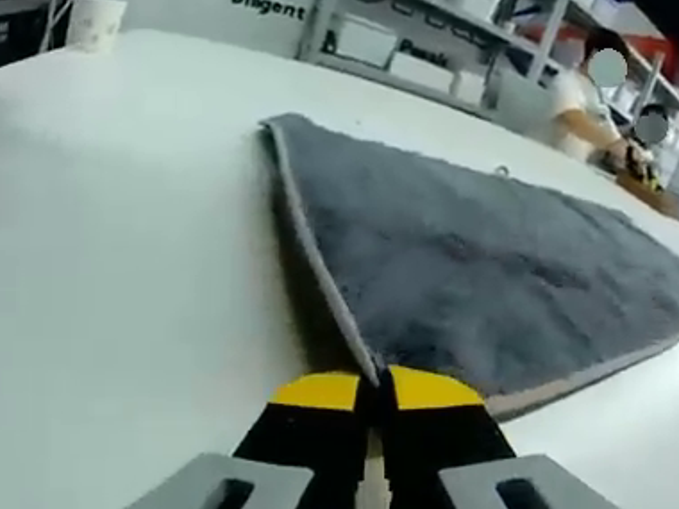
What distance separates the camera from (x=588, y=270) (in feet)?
0.942

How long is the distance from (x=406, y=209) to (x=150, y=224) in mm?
175

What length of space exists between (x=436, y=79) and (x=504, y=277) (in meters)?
2.499

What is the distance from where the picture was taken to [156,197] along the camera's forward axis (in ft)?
0.653

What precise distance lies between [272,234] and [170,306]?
0.080m

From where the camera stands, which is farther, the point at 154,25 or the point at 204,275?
the point at 154,25

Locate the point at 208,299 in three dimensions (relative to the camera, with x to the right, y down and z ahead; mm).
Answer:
(-55, 20, 151)

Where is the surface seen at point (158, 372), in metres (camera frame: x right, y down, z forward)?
(-0.061, 0.041, 0.113)

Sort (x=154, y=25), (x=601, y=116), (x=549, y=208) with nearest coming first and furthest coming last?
(x=549, y=208)
(x=601, y=116)
(x=154, y=25)

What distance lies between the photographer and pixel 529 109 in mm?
1612

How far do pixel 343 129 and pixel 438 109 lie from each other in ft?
2.038

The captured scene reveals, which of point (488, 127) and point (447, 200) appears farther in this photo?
point (488, 127)

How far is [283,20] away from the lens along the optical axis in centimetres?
222.8

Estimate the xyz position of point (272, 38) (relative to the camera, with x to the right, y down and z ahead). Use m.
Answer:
(-0.494, -1.473, 2.289)

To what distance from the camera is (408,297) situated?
182 mm

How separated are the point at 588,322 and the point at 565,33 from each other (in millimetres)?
3700

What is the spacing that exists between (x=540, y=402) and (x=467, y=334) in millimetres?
50

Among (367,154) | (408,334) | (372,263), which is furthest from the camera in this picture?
(367,154)

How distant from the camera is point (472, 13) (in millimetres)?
1883

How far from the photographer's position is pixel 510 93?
159.8 centimetres

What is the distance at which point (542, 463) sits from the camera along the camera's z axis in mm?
69

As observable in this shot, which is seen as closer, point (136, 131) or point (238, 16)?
point (136, 131)

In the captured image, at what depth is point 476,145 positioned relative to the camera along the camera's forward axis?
2.173 feet
